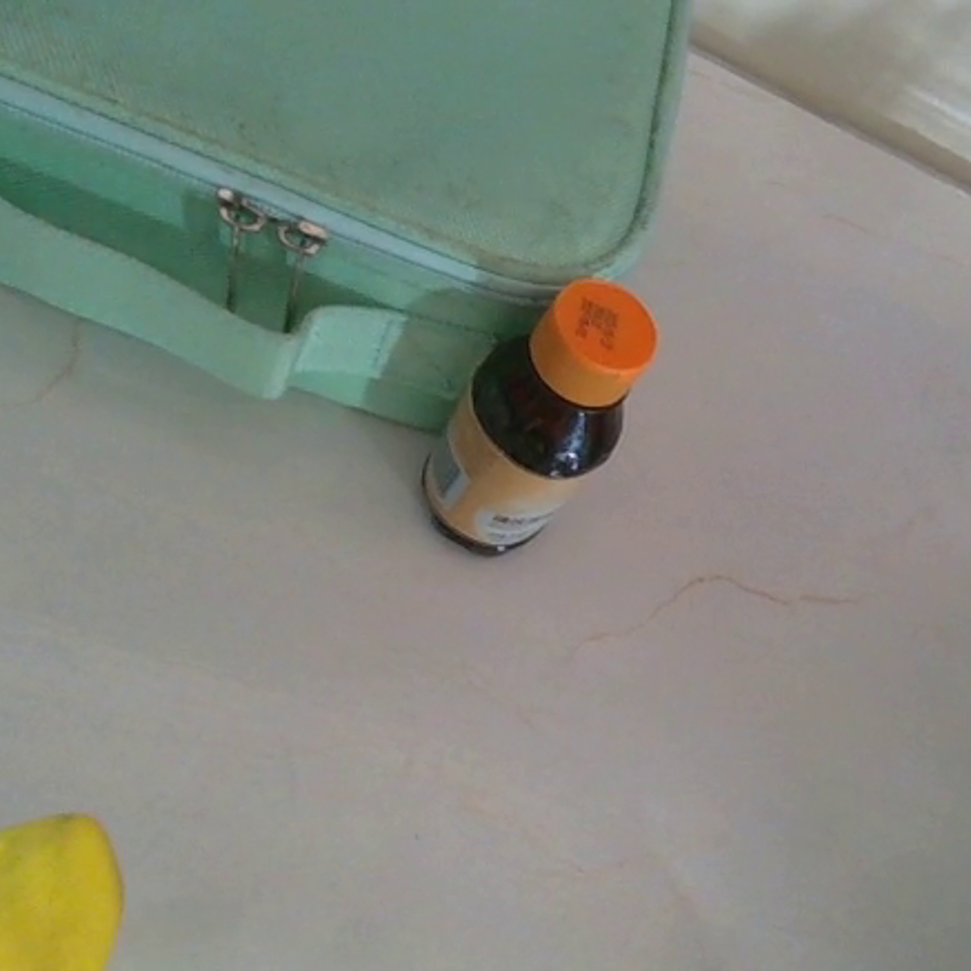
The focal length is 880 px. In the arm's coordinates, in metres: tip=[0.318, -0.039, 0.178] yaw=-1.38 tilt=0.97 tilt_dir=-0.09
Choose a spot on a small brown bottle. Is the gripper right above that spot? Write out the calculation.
Small brown bottle: at (538, 421)
Spot straight below the gripper: (317, 924)
Error right in the picture ~ 0.033 m
Error up in the picture ~ 0.118 m
Picture right, in the arm's axes = (cos(yaw), sin(yaw)) = (cos(-1.38), sin(-1.38)) = (0.190, -0.982)
Picture up, in the arm's axes = (-sin(yaw), cos(yaw)) = (0.982, 0.190)
Move = error right * picture right + error up * picture up = 0.033 * (0.190, -0.982) + 0.118 * (0.982, 0.190) = (0.122, -0.010) m
Target = tip + move = (0.318, -0.039) + (0.122, -0.010) = (0.440, -0.049) m
Distance to move = sqrt(0.122**2 + (-0.010)**2) = 0.122 m
Lined up (within 0.02 m)? 0.122 >= 0.02, so no
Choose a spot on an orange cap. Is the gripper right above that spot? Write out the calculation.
Orange cap: at (596, 338)
Spot straight below the gripper: (317, 924)
Error right in the picture ~ 0.038 m
Error up in the picture ~ 0.126 m
Picture right, in the arm's axes = (cos(yaw), sin(yaw)) = (cos(-1.38), sin(-1.38)) = (0.190, -0.982)
Picture up, in the arm's axes = (-sin(yaw), cos(yaw)) = (0.982, 0.190)
Move = error right * picture right + error up * picture up = 0.038 * (0.190, -0.982) + 0.126 * (0.982, 0.190) = (0.131, -0.013) m
Target = tip + move = (0.318, -0.039) + (0.131, -0.013) = (0.449, -0.052) m
Distance to move = sqrt(0.131**2 + (-0.013)**2) = 0.132 m
Lined up (within 0.02 m)? 0.132 >= 0.02, so no
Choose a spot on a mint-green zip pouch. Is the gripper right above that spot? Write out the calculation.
Mint-green zip pouch: at (309, 194)
Spot straight below the gripper: (317, 924)
Error right in the picture ~ -0.033 m
Error up in the picture ~ 0.158 m
Picture right, in the arm's axes = (cos(yaw), sin(yaw)) = (cos(-1.38), sin(-1.38)) = (0.190, -0.982)
Picture up, in the arm's axes = (-sin(yaw), cos(yaw)) = (0.982, 0.190)
Move = error right * picture right + error up * picture up = -0.033 * (0.190, -0.982) + 0.158 * (0.982, 0.190) = (0.149, 0.062) m
Target = tip + move = (0.318, -0.039) + (0.149, 0.062) = (0.467, 0.023) m
Distance to move = sqrt(0.149**2 + 0.062**2) = 0.161 m
Lined up (within 0.02 m)? 0.161 >= 0.02, so no
